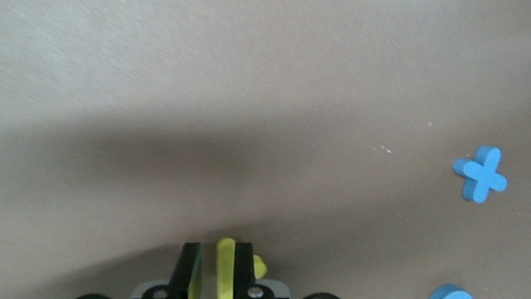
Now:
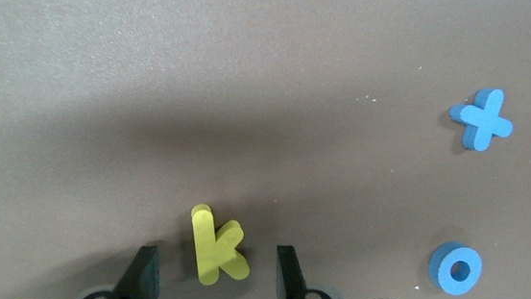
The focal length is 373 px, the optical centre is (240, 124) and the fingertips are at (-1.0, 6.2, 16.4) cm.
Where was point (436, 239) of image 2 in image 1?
[435, 281]
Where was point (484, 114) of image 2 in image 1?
[483, 170]
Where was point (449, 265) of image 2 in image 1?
out of view
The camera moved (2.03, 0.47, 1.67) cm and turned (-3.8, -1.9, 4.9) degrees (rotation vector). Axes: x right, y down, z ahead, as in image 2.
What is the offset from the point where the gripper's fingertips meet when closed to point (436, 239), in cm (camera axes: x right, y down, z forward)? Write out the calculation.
Match in image 1: (435, 281)
Lens distortion: small
Corrected for the turn = (435, 281) rotated by (3.8, 1.9, -4.9) degrees = (458, 238)
Shift in x = 458 − 436 = 22 px
Pixels from centre = 458 − 240 = 218 px
Depth = (focal length × move right − pixels from centre × move ahead) ÷ shift = (373 × 2.03 − 218 × 1.67) ÷ 22 = (757.19 − 364.06) ÷ 22 = 393.13 ÷ 22 = 17.9 cm
Right of the camera = (x − centre x) × depth ÷ focal length = (436 − 240) × 17.9 ÷ 373 = 9.4 cm
Down from the camera = (y − centre y) × depth ÷ focal length = (239 − 124) × 17.9 ÷ 373 = 5.5 cm
From the fingertips = (right, down, depth) − fingertips = (9.4, 5.5, 17.9) − (-1.0, 6.2, 16.4) = (10.4, -0.7, 1.5) cm
If I closed now, would that point be between the fingertips? no
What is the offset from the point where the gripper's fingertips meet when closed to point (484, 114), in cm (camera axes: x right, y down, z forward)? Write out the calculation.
Match in image 1: (483, 170)
Lens distortion: small
Corrected for the turn = (483, 170) rotated by (3.8, 1.9, -4.9) degrees = (502, 124)
Shift in x = 502 − 484 = 18 px
Pixels from centre = 502 − 240 = 262 px
Depth = (focal length × move right − pixels from centre × move ahead) ÷ shift = (373 × 2.03 − 262 × 1.67) ÷ 18 = (757.19 − 437.54) ÷ 18 = 319.65 ÷ 18 = 17.8 cm
Right of the camera = (x − centre x) × depth ÷ focal length = (484 − 240) × 17.8 ÷ 373 = 11.6 cm
Down from the camera = (y − centre y) × depth ÷ focal length = (114 − 124) × 17.8 ÷ 373 = -0.5 cm
From the fingertips = (right, down, depth) − fingertips = (11.6, -0.5, 17.8) − (-1.0, 6.2, 16.4) = (12.6, -6.7, 1.4) cm
If I closed now, would that point be between the fingertips? no
